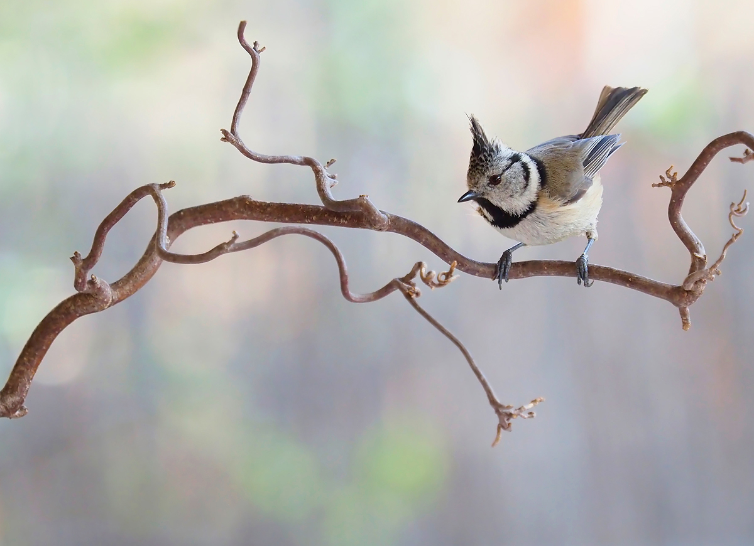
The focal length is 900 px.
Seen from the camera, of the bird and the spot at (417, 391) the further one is the spot at (417, 391).
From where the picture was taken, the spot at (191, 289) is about 586 millimetres away.
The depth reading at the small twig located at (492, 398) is 412 millimetres.
